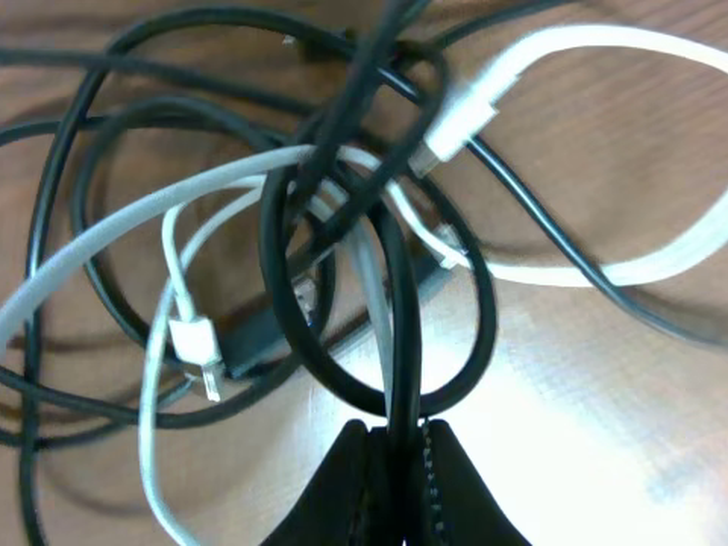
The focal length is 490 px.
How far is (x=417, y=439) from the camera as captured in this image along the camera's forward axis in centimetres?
8.7

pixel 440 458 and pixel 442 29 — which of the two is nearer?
pixel 440 458

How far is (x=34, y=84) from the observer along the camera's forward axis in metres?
0.167

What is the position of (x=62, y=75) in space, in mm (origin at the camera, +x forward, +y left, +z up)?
(166, 98, 65)

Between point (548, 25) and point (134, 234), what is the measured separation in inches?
6.25

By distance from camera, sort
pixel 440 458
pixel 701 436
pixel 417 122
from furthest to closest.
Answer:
pixel 701 436, pixel 417 122, pixel 440 458

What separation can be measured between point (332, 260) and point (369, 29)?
78 mm

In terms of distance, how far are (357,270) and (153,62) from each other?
9.5cm

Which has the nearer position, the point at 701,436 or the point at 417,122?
the point at 417,122

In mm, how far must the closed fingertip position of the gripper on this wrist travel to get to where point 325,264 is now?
83

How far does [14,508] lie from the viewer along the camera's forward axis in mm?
181

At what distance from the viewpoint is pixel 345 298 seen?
17.4 centimetres

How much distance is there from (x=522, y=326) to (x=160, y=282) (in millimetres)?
128

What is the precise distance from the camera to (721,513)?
18.3cm

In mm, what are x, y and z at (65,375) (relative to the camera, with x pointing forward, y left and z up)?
(176, 103, -35)

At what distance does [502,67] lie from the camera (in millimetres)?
166

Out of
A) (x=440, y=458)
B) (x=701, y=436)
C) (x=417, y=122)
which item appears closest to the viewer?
(x=440, y=458)

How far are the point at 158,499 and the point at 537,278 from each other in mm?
158

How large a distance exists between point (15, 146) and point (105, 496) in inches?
4.89

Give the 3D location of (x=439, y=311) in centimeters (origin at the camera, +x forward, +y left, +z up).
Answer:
(17.5, -2.7, -1.4)

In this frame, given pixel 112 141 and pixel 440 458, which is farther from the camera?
pixel 112 141

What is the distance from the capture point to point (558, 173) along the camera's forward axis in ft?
0.558

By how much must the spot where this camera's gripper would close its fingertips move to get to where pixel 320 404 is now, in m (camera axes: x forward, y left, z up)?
(0.083, 0.021, -0.013)

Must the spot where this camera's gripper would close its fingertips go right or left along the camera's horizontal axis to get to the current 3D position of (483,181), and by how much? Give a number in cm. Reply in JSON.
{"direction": "right", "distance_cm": 3.6}

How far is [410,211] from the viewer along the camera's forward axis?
0.170 meters

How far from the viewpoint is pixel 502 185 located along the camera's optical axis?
0.559 ft

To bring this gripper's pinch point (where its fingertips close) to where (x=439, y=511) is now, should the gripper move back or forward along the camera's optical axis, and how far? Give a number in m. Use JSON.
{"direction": "back", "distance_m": 0.033}
